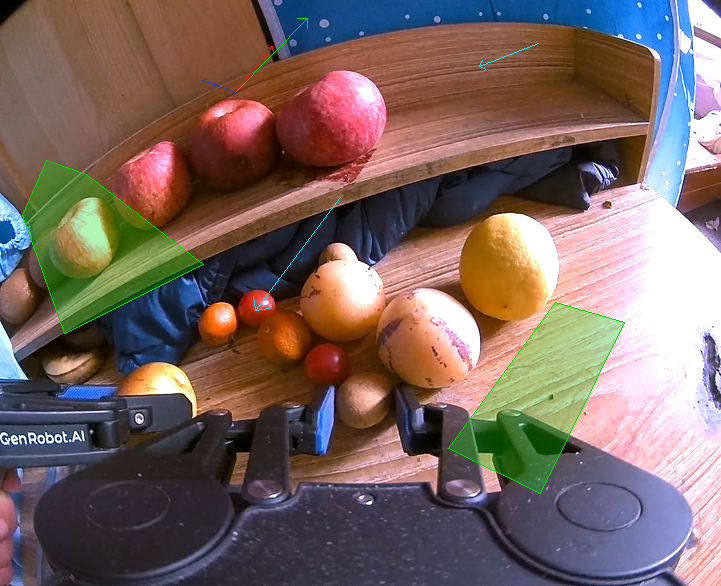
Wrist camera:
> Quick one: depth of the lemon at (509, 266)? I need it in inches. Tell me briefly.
Roughly 5.9in.
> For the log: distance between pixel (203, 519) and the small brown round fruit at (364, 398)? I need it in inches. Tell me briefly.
Approximately 4.3in.
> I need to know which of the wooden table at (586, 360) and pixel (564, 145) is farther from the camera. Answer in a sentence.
I'd go with pixel (564, 145).
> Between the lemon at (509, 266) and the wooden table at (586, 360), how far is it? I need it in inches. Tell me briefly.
About 2.8in, straight-line.
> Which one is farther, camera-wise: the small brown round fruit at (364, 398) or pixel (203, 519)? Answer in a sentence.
The small brown round fruit at (364, 398) sits farther back.
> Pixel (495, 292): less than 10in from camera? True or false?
true
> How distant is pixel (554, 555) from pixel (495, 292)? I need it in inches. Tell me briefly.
About 5.4in.
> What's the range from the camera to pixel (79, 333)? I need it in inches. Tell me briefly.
Close to 9.1in.
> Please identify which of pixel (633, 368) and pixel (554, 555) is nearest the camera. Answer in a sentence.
Pixel (554, 555) is closer to the camera.
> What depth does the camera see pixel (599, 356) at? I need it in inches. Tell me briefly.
Looks like 6.0in.
